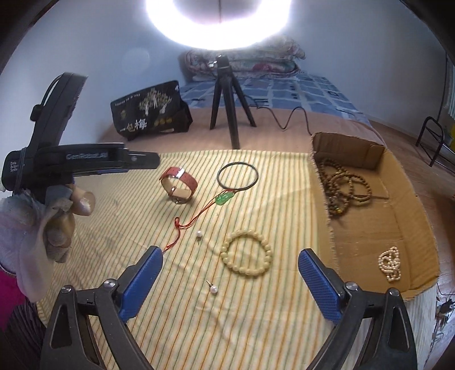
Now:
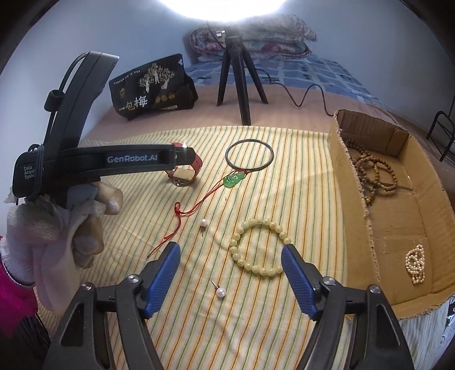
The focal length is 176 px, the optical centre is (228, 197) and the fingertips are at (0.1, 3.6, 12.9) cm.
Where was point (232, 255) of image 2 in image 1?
[222, 259]
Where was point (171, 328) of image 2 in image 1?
[173, 321]
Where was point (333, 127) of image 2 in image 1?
[309, 150]
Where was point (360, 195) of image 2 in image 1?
[324, 208]
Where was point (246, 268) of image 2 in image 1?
[234, 270]
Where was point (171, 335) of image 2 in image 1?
[172, 327]
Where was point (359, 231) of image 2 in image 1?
[325, 237]
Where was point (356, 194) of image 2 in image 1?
[322, 207]
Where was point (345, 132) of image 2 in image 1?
[322, 152]
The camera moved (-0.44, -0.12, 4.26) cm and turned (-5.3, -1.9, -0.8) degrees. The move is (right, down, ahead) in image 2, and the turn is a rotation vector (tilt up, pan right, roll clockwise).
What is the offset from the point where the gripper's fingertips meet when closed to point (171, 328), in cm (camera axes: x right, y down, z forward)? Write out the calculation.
Same point in image 1: (173, 321)
Lens distortion: too large to triangulate
Depth ≈ 12.6 cm
Right of the camera ≈ -5.5 cm
Down from the camera ≈ 12.4 cm
Offset = (right, down, depth) − fingertips = (-5.5, 12.4, 12.6) − (0.1, 3.6, 12.9) = (-5.6, 8.8, -0.3) cm
Between the fingers? no
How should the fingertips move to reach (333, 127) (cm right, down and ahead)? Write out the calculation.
Same point in image 1: (309, 150)
Lens distortion: too large to triangulate
Depth ≈ 18.3 cm
Right of the camera ≈ 13.5 cm
Down from the camera ≈ -9.0 cm
Offset = (right, down, depth) − fingertips = (13.5, -9.0, 18.3) − (0.1, 3.6, 12.9) = (13.4, -12.6, 5.4) cm
Between the fingers? no
